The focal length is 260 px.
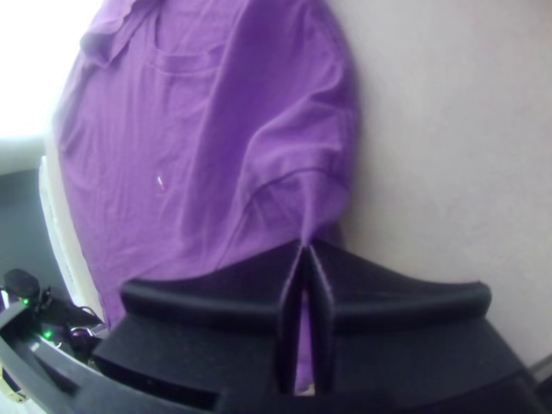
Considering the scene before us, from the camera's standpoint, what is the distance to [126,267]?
299 mm

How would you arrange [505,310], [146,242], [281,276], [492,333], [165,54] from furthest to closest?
1. [146,242]
2. [165,54]
3. [505,310]
4. [281,276]
5. [492,333]

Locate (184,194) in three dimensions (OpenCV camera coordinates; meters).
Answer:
(-0.064, -0.008, 0.176)

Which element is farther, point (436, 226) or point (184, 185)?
point (184, 185)

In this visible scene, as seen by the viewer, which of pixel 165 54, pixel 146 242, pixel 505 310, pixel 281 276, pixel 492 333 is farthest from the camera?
pixel 146 242

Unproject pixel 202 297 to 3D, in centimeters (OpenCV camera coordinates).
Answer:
(-1.3, 1.6, 4.2)

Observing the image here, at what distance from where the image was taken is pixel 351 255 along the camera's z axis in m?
0.078

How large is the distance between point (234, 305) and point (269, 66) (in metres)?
0.119

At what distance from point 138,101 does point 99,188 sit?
15.9 centimetres

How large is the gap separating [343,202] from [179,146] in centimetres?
12.5

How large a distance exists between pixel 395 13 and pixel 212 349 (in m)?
0.134

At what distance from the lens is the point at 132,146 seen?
0.218m

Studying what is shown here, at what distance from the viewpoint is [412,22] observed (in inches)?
3.25

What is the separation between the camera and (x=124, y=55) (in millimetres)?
203

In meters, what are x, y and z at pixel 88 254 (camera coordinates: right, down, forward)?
(-0.362, 0.101, 0.407)

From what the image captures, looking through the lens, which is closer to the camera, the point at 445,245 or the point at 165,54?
the point at 445,245

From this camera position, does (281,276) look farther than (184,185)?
No

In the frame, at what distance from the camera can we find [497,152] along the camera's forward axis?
0.079 metres

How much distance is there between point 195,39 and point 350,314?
7.29 inches

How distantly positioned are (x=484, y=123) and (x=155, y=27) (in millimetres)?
244

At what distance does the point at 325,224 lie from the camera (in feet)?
0.381

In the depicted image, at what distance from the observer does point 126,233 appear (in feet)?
0.874

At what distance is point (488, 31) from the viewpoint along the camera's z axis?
0.065 meters
